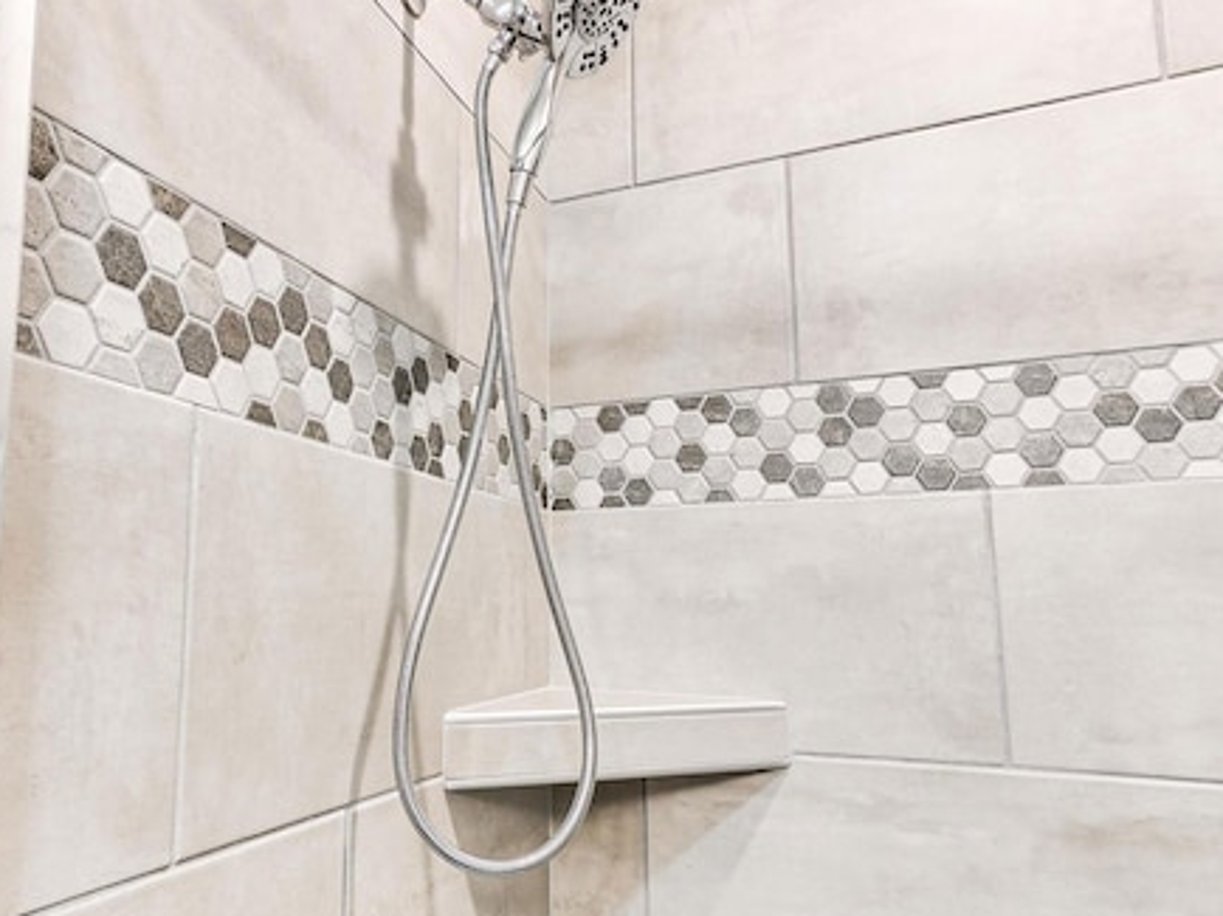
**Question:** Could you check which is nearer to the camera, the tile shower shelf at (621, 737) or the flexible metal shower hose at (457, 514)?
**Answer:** The nearer one is the flexible metal shower hose.

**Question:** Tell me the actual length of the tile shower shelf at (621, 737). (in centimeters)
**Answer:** That's around 34.8 cm.

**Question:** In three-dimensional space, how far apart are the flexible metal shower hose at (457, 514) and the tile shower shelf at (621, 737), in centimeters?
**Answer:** approx 31.8 cm

